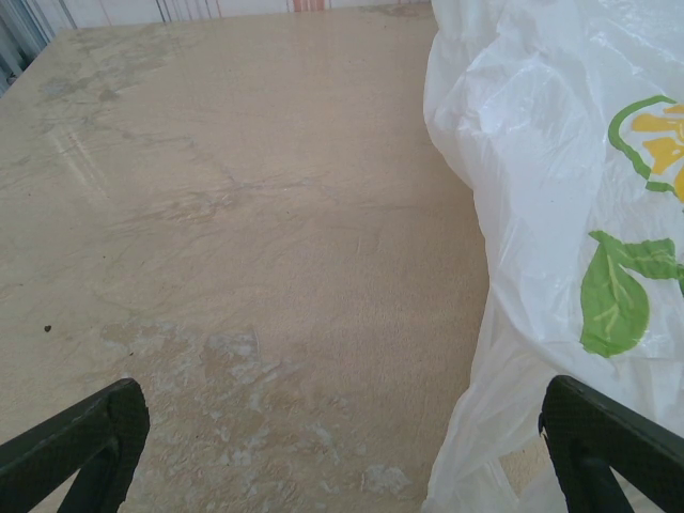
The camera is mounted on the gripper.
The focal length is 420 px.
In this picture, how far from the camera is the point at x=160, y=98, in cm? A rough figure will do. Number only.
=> 31
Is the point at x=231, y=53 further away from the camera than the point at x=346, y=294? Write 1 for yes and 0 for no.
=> 1
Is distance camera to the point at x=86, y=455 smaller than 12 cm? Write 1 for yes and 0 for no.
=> 1
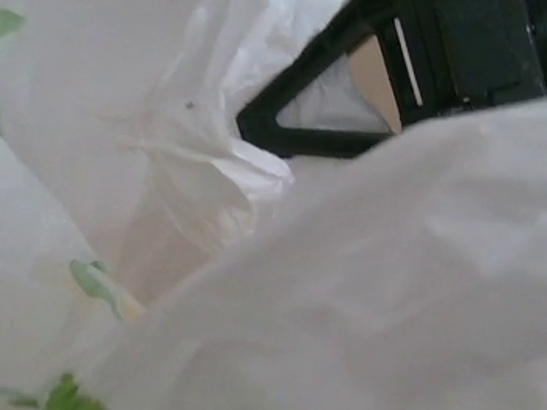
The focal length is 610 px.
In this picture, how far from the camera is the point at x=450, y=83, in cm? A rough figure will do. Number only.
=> 17
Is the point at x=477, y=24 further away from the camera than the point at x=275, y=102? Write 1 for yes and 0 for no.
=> 0
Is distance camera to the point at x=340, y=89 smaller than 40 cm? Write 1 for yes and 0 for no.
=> 1
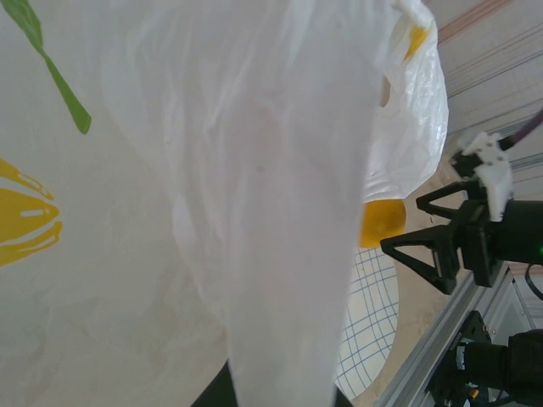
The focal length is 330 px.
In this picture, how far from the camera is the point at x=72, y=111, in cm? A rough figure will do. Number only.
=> 28
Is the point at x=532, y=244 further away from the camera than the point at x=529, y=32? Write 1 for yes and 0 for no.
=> 0
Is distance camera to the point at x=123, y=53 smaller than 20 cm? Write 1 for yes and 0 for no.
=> 0
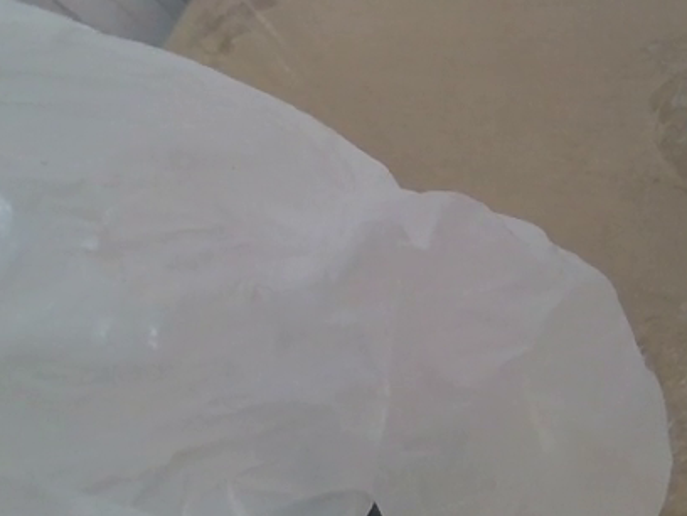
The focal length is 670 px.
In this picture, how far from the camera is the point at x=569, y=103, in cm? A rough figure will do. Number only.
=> 37
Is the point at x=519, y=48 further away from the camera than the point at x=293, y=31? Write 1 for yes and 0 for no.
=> 0
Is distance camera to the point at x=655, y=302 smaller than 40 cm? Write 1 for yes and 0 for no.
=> 1
